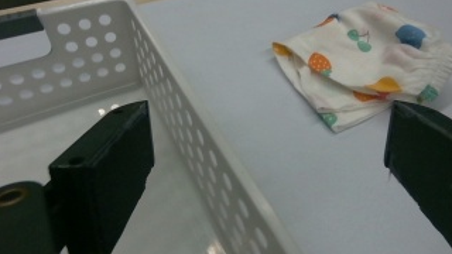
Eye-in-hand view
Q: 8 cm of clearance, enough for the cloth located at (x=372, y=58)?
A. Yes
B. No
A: B.
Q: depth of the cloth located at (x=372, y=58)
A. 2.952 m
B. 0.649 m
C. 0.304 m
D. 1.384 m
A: C.
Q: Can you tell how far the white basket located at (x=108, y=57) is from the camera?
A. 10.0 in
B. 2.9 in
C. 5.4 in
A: A.
